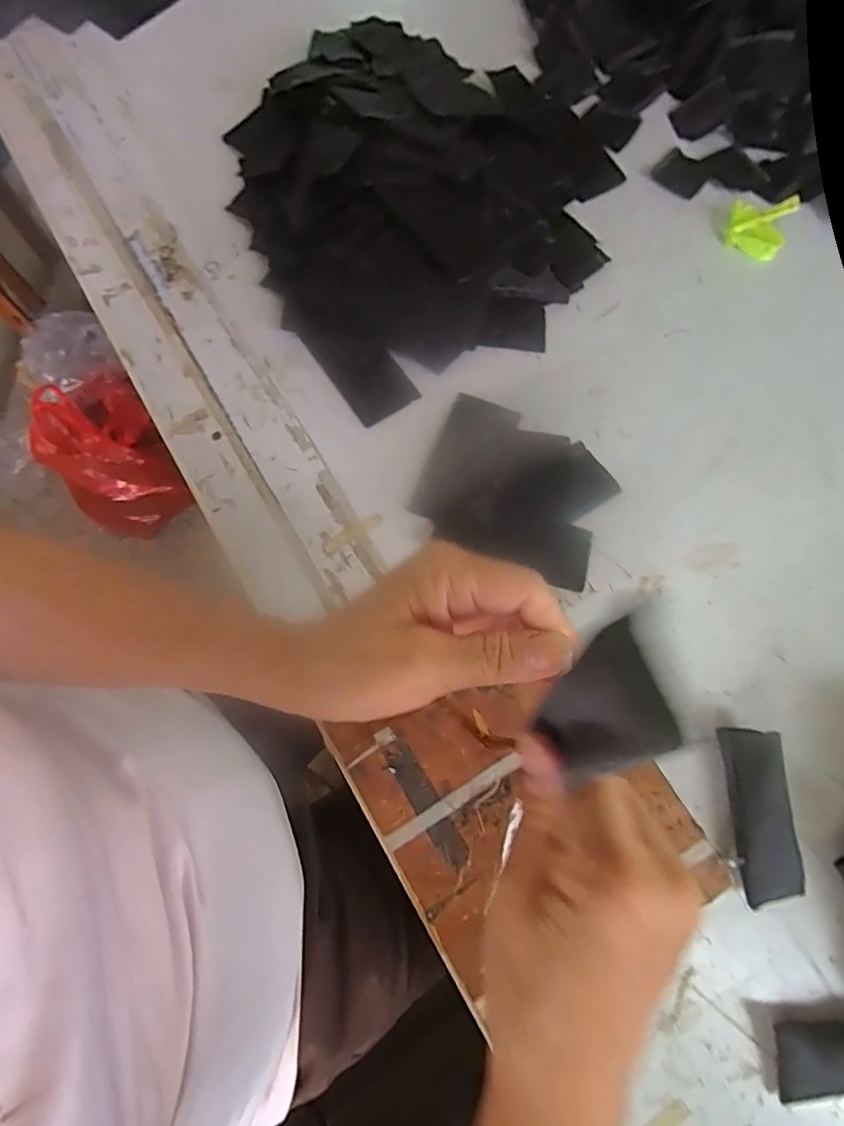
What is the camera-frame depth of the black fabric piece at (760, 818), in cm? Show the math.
Edge pixels: (746, 728), (776, 902)
True span across the view ~ 11.4 cm
Apparent span = sqrt((776 - 746)**2 + (902 - 728)**2) = 177 px
Focal length ~ 520 px
Depth = focal length * true span / apparent span = 520 * 11.4 / 177 = 33.5 cm
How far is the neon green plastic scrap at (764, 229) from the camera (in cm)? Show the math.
Edge pixels: (730, 209), (799, 209)
True span across the view ~ 6.3 cm
Apparent span = 799 - 730 = 69 px
Depth = focal length * true span / apparent span = 520 * 6.3 / 69 = 47.5 cm
